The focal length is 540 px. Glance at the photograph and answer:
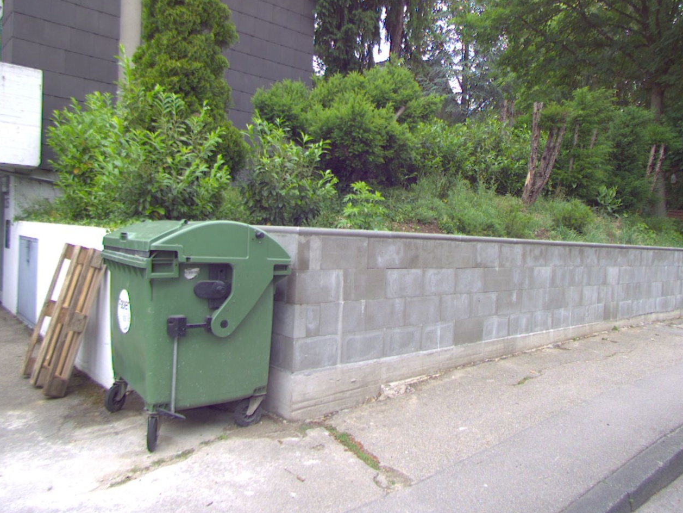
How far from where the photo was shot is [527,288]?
620 centimetres

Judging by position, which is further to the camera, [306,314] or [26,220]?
[26,220]

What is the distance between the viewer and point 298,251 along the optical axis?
13.4ft

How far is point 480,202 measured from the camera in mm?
9774

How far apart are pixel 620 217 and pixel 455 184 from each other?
723 centimetres

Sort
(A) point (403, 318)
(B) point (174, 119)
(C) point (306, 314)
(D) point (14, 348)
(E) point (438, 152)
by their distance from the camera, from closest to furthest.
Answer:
(C) point (306, 314), (A) point (403, 318), (B) point (174, 119), (D) point (14, 348), (E) point (438, 152)

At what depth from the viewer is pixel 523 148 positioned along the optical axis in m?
12.6

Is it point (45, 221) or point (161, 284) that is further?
point (45, 221)

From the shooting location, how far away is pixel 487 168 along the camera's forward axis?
38.6ft

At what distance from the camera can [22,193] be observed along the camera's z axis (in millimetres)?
7802

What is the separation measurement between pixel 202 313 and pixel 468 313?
294 centimetres

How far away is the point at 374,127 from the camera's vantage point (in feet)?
22.3

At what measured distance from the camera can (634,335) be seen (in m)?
7.35

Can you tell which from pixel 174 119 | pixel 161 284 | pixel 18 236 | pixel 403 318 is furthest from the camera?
pixel 18 236

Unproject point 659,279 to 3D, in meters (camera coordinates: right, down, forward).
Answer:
(5.24, 0.36, 8.92)

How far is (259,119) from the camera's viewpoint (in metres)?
5.90

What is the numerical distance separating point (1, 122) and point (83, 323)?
4.48 m

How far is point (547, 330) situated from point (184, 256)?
15.8 feet

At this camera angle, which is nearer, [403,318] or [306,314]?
[306,314]

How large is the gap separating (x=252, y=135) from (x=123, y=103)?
4.27 ft

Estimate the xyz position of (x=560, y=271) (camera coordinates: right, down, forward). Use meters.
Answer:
(2.72, 0.18, 6.71)

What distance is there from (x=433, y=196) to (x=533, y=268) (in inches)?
105

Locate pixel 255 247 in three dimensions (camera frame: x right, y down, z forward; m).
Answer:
(-0.59, -0.06, 3.67)
